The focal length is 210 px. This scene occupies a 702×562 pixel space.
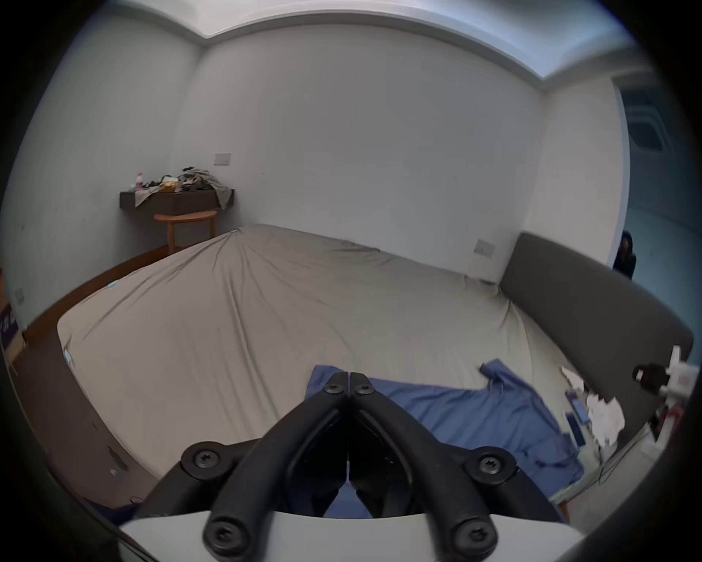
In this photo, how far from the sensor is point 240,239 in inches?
42.40

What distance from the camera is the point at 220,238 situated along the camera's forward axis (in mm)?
1033

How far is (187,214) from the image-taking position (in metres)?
0.998

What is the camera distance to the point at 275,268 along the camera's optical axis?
2.772 ft

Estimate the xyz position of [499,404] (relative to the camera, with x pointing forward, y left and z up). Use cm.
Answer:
(39.1, -38.8, -31.8)

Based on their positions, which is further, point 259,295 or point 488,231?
point 488,231

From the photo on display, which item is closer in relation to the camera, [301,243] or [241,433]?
[241,433]

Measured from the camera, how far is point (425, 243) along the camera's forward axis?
4.626 feet

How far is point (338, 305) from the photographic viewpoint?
0.693 meters

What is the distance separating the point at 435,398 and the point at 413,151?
139.5 cm

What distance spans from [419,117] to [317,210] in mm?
983

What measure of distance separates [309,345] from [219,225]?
1622 millimetres

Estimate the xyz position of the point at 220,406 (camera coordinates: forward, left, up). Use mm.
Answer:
(286, 237, -226)

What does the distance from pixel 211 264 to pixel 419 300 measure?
89.4 cm

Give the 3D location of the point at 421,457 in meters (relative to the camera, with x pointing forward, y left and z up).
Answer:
(0.045, -0.021, -0.052)

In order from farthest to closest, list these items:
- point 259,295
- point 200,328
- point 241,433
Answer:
1. point 259,295
2. point 200,328
3. point 241,433

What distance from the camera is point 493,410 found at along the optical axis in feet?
1.225

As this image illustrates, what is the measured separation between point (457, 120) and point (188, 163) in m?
2.278

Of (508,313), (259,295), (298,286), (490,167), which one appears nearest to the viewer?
(259,295)

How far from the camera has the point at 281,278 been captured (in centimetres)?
77.6

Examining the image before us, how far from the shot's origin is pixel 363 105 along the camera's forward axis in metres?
1.088

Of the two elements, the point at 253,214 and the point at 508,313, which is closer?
the point at 508,313

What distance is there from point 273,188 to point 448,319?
1430mm
